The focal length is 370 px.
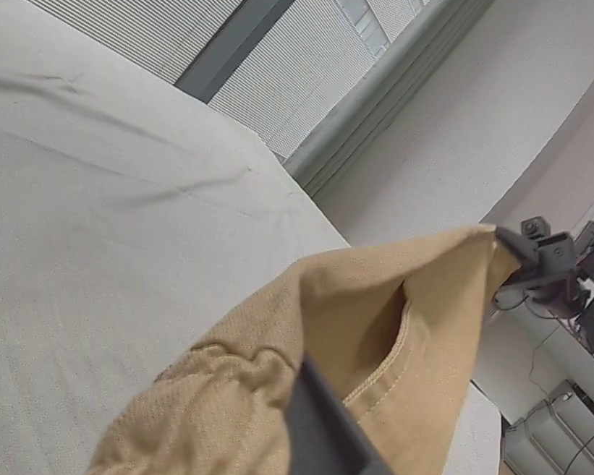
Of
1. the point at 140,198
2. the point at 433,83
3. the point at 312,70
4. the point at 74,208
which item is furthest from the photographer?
the point at 433,83

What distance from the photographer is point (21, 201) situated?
0.324 m

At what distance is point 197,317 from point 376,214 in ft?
6.159

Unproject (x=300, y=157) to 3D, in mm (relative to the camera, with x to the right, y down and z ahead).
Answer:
(23, -420, 1975)

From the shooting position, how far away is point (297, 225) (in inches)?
40.96

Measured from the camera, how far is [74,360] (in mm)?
267

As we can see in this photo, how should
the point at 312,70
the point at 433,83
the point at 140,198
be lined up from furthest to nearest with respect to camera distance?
the point at 433,83, the point at 312,70, the point at 140,198

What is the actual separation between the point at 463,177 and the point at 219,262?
180.0 cm

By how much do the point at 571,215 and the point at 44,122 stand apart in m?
2.899

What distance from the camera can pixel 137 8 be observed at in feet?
3.299

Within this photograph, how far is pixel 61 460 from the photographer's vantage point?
20.8 cm

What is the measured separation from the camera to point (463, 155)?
1997mm

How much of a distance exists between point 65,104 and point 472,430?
106.9cm

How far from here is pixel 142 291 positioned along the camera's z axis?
39.1 cm

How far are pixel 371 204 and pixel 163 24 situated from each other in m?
1.526

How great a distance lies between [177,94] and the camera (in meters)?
1.132

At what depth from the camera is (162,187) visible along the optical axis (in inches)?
23.40

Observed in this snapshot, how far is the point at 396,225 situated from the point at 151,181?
1773 millimetres

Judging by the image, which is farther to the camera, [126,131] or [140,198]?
[126,131]

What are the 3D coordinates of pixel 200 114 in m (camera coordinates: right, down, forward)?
(-0.316, -0.399, 1.159)

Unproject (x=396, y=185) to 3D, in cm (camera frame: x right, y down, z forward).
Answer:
(57.9, -28.8, 216.0)

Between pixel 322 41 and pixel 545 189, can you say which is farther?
pixel 545 189

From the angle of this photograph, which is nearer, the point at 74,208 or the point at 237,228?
the point at 74,208
